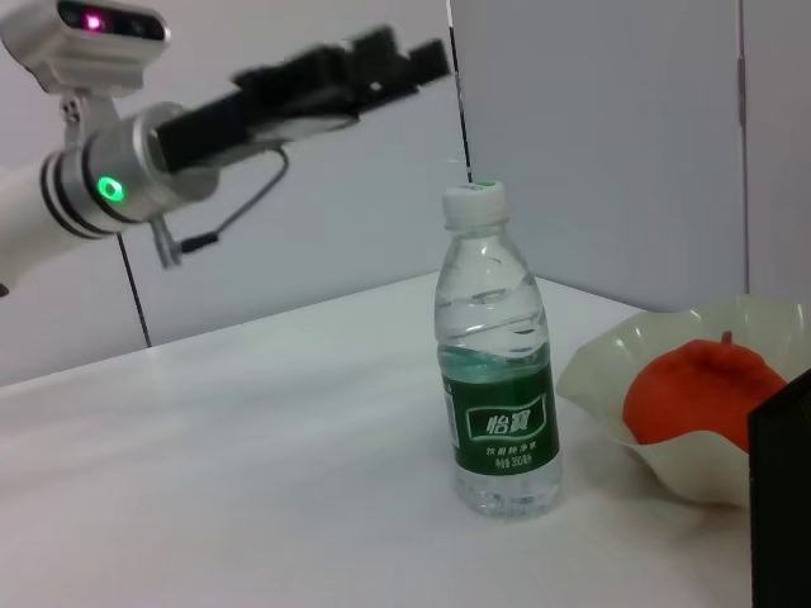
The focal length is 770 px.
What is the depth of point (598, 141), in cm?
70.6
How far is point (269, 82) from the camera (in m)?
0.348
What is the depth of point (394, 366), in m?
0.662
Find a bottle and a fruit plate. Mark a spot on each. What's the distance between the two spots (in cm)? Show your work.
Bottle: pixel (488, 313), depth ≈ 38.5 cm
Fruit plate: pixel (702, 468), depth ≈ 36.9 cm
Difference across the image ≈ 12.4 cm
Depth difference = 38.5 - 36.9 = 1.6 cm
Straight-line distance = √(difference across the image² + depth difference²) = √(12.4² + 1.6²) = 12.5 cm
